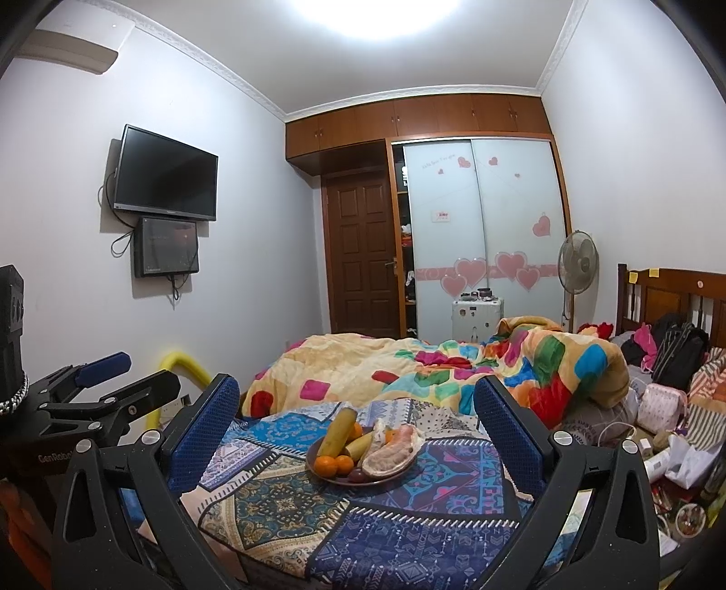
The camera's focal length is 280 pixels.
closer: the long yellow-green fruit at 337,431 or the point at 490,242: The long yellow-green fruit at 337,431
the point at 191,381/the point at 400,117 farther from lens: The point at 400,117
the point at 550,311 depth estimate: 1.91 m
the point at 442,154 distance from viewpoint: 2.09 m
farther target (the point at 316,125, the point at 198,278): The point at 316,125
point-to-point distance the long yellow-green fruit at 337,431–the point at 400,117: 2.53 m
